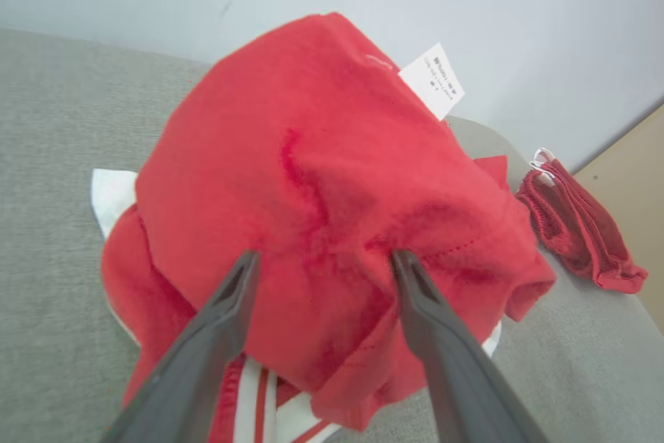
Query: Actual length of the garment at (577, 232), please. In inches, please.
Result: 6.7
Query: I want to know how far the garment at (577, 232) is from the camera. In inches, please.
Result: 12.7
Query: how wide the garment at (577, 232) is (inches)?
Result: 2.7
